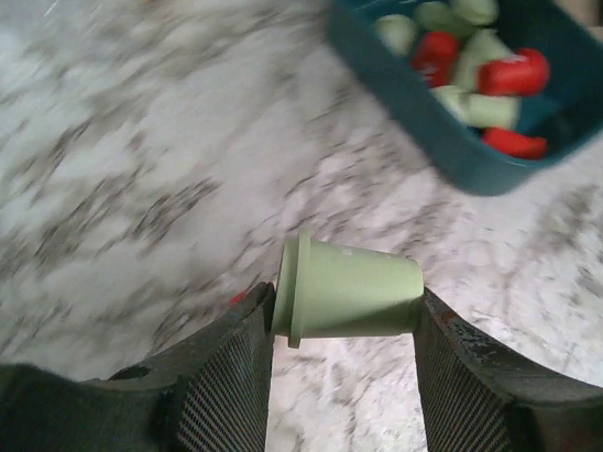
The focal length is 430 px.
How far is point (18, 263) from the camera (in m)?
0.262
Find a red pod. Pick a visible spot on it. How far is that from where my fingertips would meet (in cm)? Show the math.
Where the fingertips would meet: pixel (333, 294), depth ≈ 15.0 cm
Red pod: pixel (438, 48), depth ≈ 33.2 cm
Ahead = object depth - fingertip depth = 33.2 - 15.0 = 18.2 cm
Right of the fingertips ≈ 7.4 cm
Down from the fingertips ≈ -16.8 cm
Distance = √(ahead² + right² + down²) = √(18.2² + 7.4² + (-16.8)²) = 25.9 cm
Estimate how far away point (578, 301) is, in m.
0.315
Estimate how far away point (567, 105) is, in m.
0.372
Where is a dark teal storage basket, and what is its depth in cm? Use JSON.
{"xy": [585, 97], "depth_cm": 35.7}
